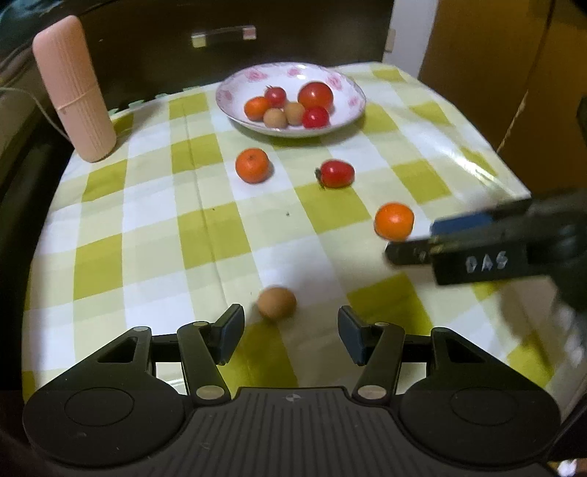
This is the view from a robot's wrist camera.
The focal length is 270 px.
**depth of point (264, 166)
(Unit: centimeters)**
about 24.7 centimetres

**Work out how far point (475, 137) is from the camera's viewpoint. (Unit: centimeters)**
about 32.5 centimetres

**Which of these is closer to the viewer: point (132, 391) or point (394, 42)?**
point (132, 391)

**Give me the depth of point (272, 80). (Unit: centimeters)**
about 34.5 centimetres

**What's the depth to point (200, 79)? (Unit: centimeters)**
about 35.4 centimetres

